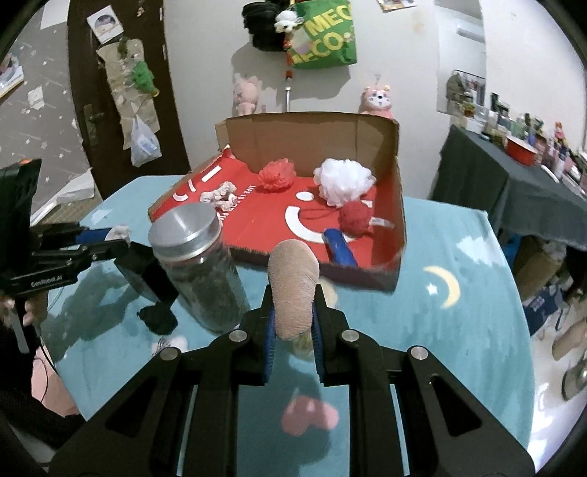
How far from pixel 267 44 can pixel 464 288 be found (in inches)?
48.90

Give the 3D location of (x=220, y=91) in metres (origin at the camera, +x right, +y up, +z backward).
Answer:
(-0.467, 0.934, -1.222)

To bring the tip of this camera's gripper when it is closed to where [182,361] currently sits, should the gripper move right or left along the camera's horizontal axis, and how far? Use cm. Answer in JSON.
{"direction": "left", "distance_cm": 3.9}

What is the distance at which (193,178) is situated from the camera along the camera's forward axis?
391 millimetres

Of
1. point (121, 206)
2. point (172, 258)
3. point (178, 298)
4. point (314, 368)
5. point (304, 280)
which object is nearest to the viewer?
point (304, 280)

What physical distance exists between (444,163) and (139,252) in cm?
133.8

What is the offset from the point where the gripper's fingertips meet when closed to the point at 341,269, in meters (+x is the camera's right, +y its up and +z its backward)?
(0.048, 0.001, -0.094)

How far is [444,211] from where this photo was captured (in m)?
0.347

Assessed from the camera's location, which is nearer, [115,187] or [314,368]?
[314,368]

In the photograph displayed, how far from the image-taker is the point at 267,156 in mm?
466

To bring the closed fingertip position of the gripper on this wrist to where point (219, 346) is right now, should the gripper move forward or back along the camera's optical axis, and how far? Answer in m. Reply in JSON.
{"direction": "back", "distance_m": 0.060}

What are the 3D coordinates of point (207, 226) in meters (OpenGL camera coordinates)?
(-0.056, 0.005, -0.144)

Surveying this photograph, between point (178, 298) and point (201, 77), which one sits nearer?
point (178, 298)

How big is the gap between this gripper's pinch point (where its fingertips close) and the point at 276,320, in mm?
37

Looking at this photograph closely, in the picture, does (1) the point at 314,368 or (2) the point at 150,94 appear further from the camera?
(2) the point at 150,94

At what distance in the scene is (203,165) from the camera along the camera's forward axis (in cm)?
40.7

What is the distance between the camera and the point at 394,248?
235mm

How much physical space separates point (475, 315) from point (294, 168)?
417mm

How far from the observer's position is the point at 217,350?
0.067 m

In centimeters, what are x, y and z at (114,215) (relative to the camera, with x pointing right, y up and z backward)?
(-44.9, 4.8, -44.4)

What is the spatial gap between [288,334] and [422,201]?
39.6 cm

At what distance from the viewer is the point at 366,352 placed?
66mm

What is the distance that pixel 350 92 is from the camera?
1.008m

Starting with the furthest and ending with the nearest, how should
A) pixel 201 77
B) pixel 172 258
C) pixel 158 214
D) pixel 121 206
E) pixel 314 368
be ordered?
pixel 201 77 > pixel 121 206 > pixel 158 214 > pixel 314 368 > pixel 172 258

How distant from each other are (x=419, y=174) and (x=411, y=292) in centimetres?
118.0

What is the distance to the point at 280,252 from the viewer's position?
0.384 feet

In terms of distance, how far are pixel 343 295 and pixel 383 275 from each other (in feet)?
0.172
